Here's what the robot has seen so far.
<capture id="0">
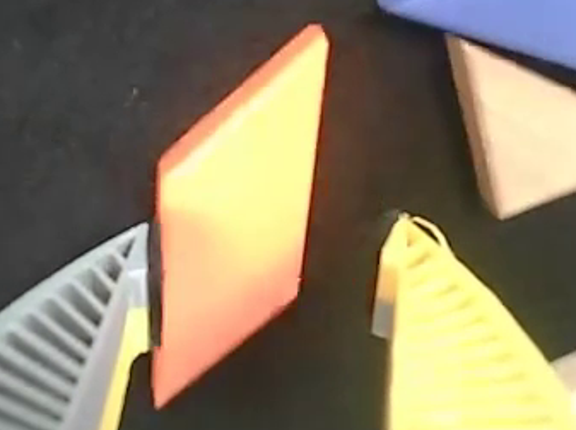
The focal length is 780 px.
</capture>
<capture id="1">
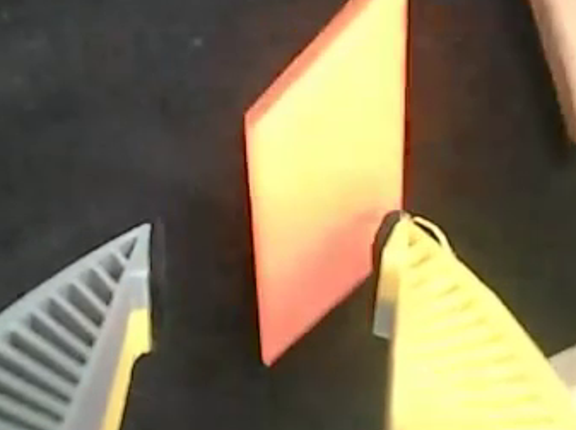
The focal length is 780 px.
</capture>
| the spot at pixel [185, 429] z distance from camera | 16.2 cm |
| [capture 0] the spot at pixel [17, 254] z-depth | 13.2 cm |
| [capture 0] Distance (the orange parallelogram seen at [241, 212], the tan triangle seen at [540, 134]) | 5.2 cm |
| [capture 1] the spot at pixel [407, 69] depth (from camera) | 13.0 cm |
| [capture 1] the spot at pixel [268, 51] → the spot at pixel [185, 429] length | 8.1 cm |
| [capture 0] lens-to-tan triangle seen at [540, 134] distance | 13.6 cm |
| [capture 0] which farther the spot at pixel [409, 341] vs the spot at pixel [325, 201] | the spot at pixel [325, 201] |
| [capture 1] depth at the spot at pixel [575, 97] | 13.3 cm |
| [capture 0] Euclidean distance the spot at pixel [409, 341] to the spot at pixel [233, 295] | 4.7 cm |
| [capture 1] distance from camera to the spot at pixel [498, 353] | 10.0 cm |
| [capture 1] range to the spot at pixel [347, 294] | 15.2 cm |
